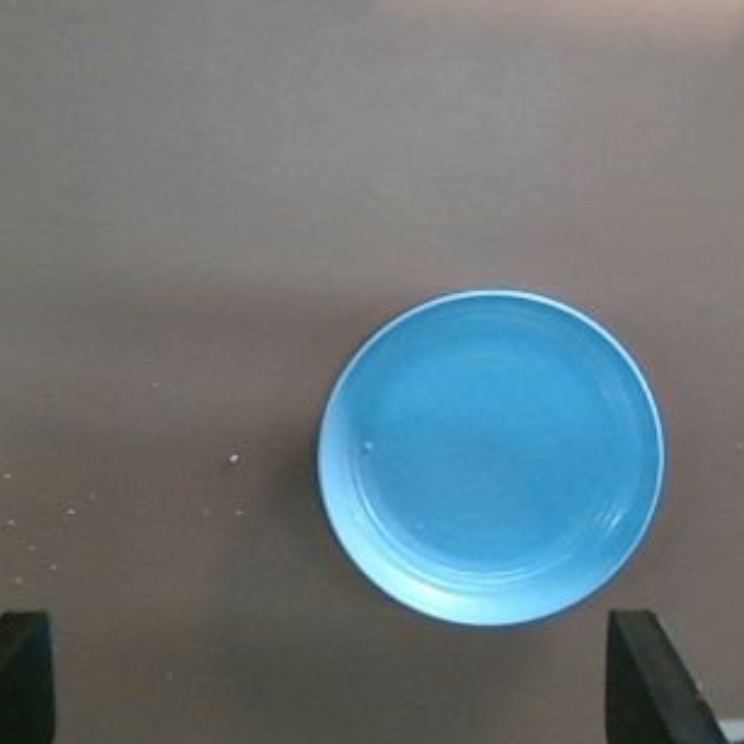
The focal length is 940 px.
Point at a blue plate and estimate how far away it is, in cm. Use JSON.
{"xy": [490, 456], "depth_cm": 55.8}
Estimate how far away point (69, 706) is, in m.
0.572
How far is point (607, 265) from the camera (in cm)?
55.6
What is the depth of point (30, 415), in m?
0.555
